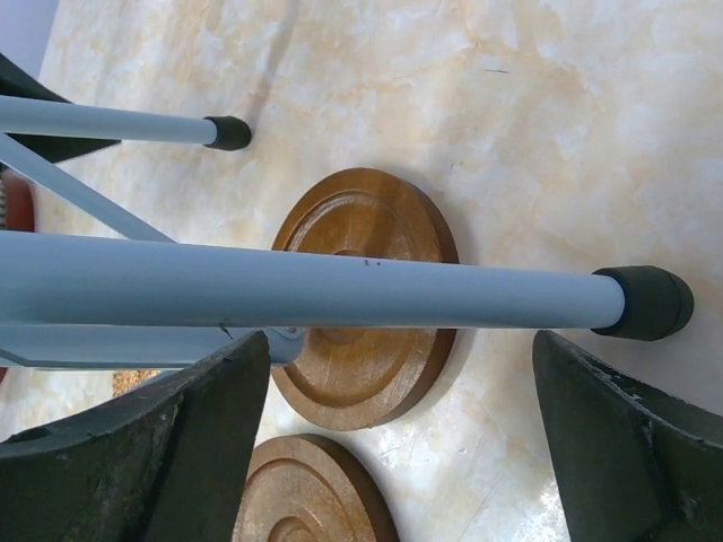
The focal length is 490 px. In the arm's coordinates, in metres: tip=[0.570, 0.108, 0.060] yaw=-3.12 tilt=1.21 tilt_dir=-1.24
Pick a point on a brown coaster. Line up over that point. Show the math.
Brown coaster: pixel (365, 372)
Where the gripper would land: (462, 349)
Offset right in the picture ≈ -0.041 m
Offset up in the picture ≈ -0.008 m
Picture right, in the arm's axes = (cos(yaw), sin(yaw)) = (cos(-3.12), sin(-3.12)) = (-1.000, -0.022)
Picture up, in the arm's axes = (-sin(yaw), cos(yaw)) = (0.022, -1.000)
Move = offset right × picture right + offset up × picture up = -0.041 × (-1.000, -0.022) + (-0.008) × (0.022, -1.000) = (0.041, 0.009) m
Target = tip + move = (0.570, 0.108) + (0.041, 0.009) = (0.611, 0.117) m
Length of the move = √(0.041² + 0.009²) = 0.042 m
Lined up before the move (within 0.02 m)? 0.042 ≥ 0.02, so no
